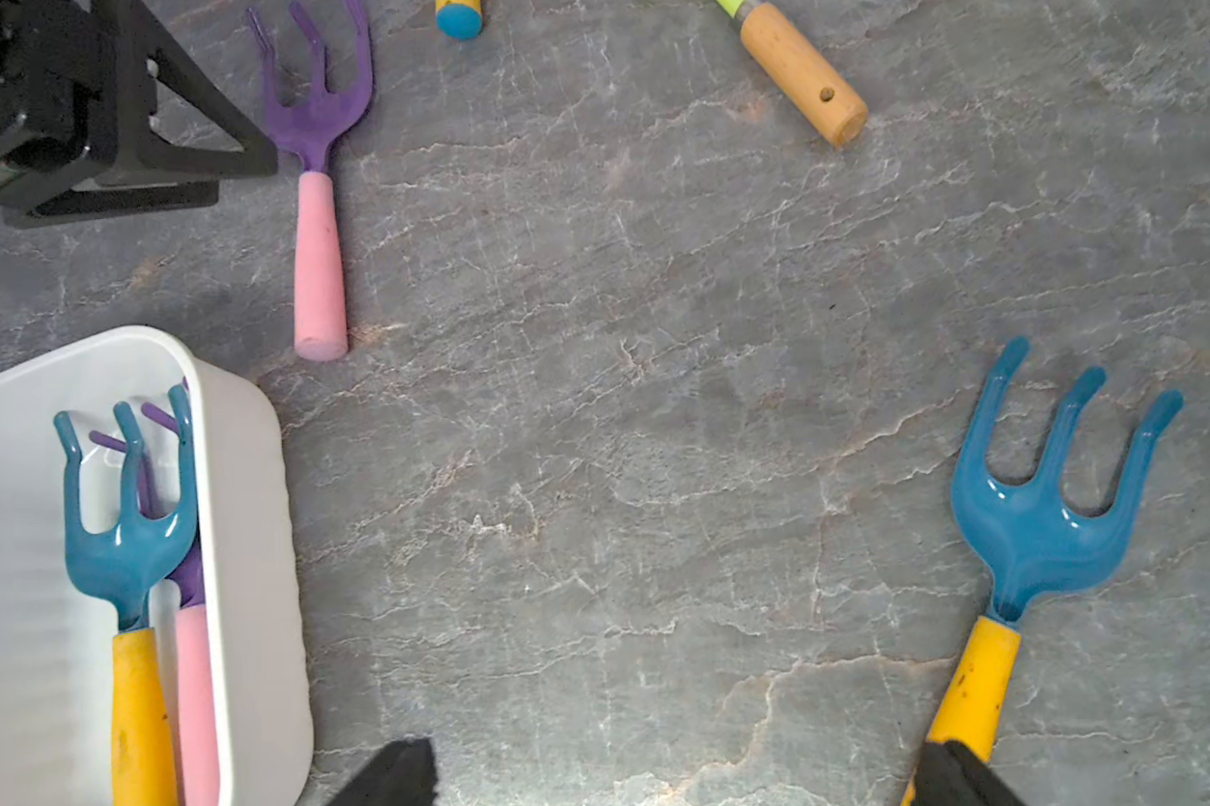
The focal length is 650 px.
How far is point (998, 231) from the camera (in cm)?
31.1
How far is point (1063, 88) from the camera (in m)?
0.318
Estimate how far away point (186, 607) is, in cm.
33.0
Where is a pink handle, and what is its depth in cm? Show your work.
Pixel: (318, 235)
Edge pixels: (321, 173), (321, 360)
Size in the image = 360 - 173 = 187 px
True size ~ 10.4 cm
Distance from the camera = focal length * true size / size in the image = 650 * 10.4 / 187 = 36.1 cm
